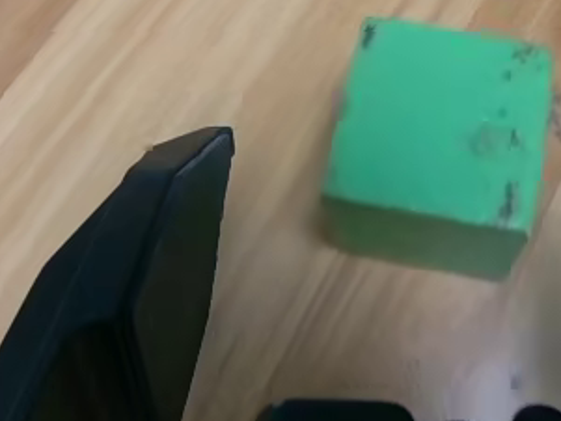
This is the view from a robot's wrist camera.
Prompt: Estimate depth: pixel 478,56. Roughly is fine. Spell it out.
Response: Fourteen centimetres.

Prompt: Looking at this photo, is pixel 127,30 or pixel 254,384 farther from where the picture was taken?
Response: Pixel 127,30.

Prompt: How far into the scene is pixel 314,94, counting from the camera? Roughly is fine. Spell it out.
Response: Nineteen centimetres.

